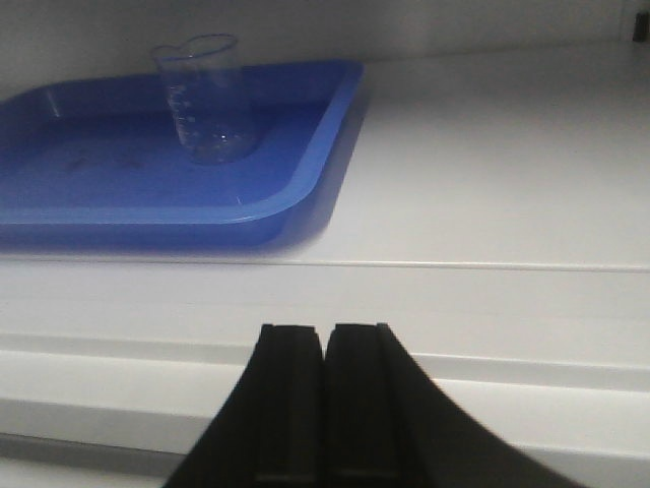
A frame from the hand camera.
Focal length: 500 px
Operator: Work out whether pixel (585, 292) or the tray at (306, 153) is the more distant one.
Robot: tray at (306, 153)
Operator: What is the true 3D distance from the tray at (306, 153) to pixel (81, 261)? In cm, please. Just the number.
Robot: 13.0
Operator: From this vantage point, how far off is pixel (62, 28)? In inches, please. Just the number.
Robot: 23.3
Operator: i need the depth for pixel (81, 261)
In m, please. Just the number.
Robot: 0.263
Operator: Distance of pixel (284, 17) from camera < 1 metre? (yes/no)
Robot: Yes.
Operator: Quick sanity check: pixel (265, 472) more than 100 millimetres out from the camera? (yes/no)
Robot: No.
